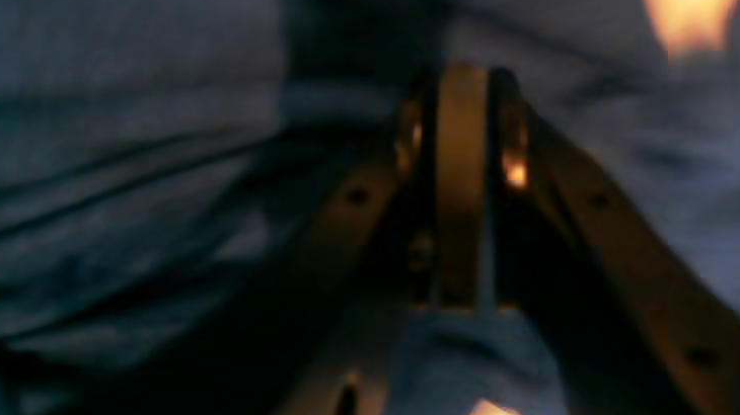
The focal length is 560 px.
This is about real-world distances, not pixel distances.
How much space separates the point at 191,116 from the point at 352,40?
0.134 feet

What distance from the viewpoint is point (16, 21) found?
0.420 ft

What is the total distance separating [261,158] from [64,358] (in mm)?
74

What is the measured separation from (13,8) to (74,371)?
9.1 centimetres

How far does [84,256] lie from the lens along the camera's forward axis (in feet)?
0.493

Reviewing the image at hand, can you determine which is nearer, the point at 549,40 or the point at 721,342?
the point at 721,342

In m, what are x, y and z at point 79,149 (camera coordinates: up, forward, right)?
(0.014, 0.139, -0.064)

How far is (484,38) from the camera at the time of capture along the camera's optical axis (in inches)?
4.92

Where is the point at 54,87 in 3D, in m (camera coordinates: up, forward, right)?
(0.027, 0.133, -0.067)

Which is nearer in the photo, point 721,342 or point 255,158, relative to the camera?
point 721,342

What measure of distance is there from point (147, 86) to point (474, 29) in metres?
0.075

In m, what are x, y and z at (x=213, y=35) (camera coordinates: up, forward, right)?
(0.038, 0.129, -0.034)

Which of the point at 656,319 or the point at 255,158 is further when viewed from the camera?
the point at 255,158

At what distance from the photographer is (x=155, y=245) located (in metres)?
0.147

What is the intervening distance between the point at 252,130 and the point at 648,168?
0.331ft

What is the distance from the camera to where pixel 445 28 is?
0.125 m

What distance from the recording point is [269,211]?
0.477 feet

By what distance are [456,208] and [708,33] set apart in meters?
0.087

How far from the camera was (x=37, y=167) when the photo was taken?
14.1cm

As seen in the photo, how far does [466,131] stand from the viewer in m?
0.092

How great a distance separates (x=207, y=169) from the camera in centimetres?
14.2
